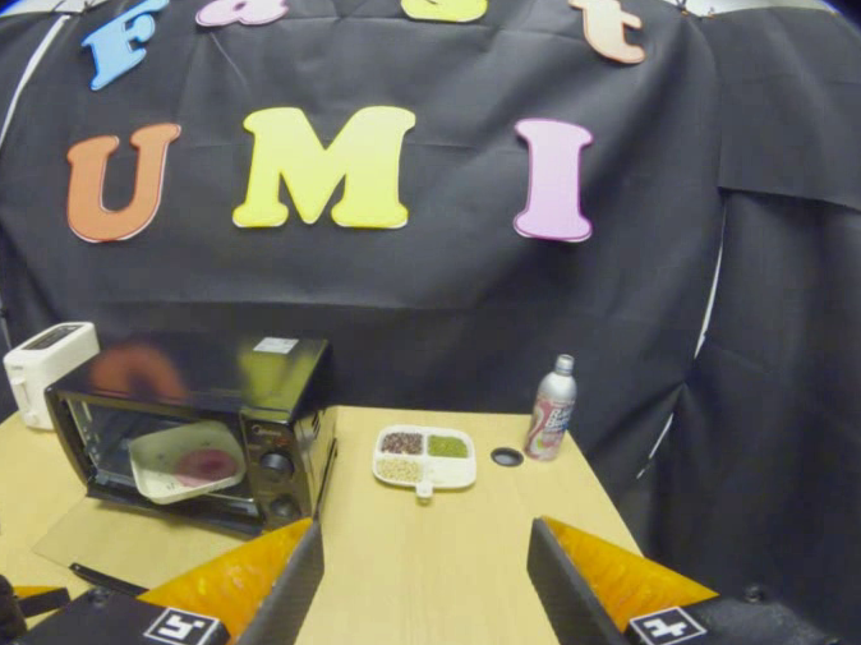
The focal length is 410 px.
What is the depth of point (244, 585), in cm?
9.2
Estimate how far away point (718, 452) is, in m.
0.69
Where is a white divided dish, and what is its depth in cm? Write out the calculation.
Pixel: (418, 470)
Opposite edges: (372, 458), (475, 467)
Size in pixels = sqrt((475 - 372)^2 + (467 - 458)^2) = 103 px
True size: about 15.9 cm
Depth = focal length * true size / size in pixels = 410 * 15.9 / 103 = 63.3 cm
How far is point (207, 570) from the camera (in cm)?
9.7
